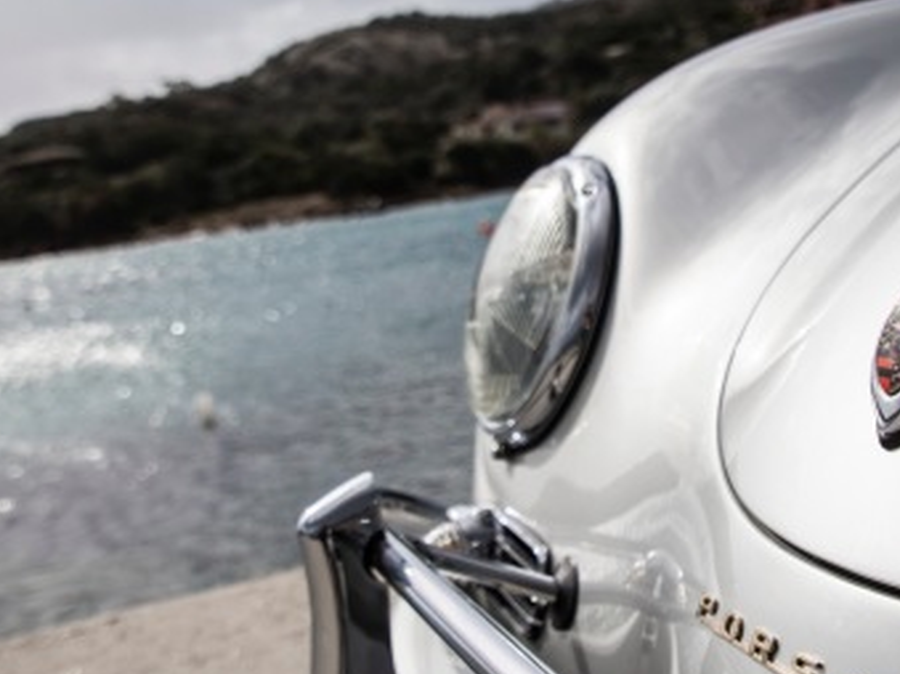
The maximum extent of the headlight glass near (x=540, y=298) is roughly 7 inches.
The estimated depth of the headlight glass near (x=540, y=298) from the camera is 31 inches.
